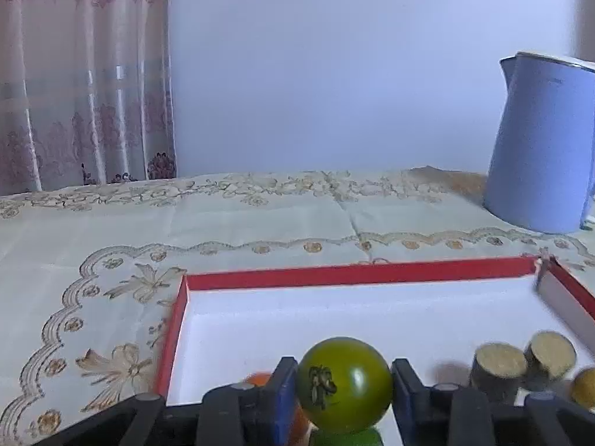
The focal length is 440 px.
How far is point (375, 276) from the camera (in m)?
0.348
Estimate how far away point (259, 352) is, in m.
0.293
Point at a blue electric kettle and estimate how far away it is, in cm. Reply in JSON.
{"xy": [542, 180], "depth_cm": 51.4}
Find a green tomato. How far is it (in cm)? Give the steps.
Location: (344, 380)
Opposite edges: (344, 337), (344, 432)
Size in the image = 432 - 337 = 95 px
Actual size ≈ 3.1 cm
Distance from the camera = focal length · actual size / size in the image = 440 · 3.1 / 95 = 14.4 cm
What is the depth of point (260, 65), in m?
1.128
